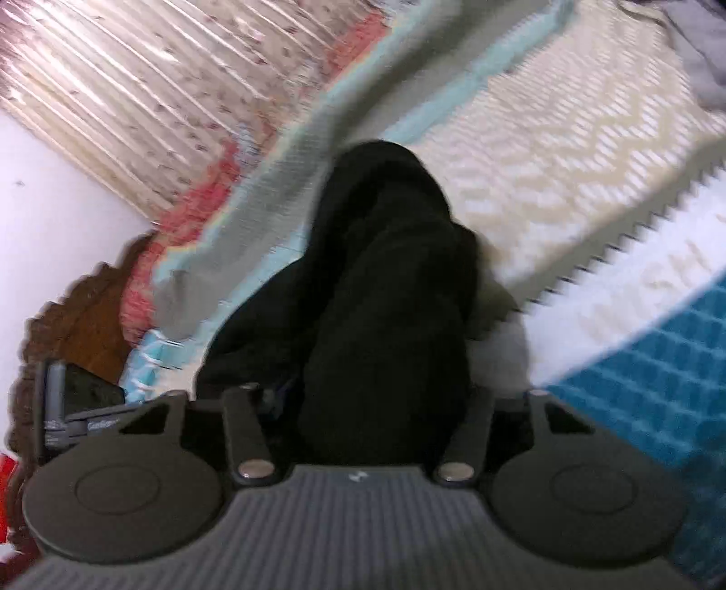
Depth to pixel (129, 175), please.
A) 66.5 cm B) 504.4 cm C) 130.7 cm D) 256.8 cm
C) 130.7 cm
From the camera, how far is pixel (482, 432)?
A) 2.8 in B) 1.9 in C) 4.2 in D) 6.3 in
A) 2.8 in
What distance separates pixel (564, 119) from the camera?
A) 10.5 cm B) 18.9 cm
B) 18.9 cm
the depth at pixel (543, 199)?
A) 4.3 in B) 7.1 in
B) 7.1 in
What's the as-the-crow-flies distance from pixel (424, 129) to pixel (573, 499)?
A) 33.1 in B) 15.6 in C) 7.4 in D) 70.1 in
B) 15.6 in
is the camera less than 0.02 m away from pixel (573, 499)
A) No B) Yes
A) No
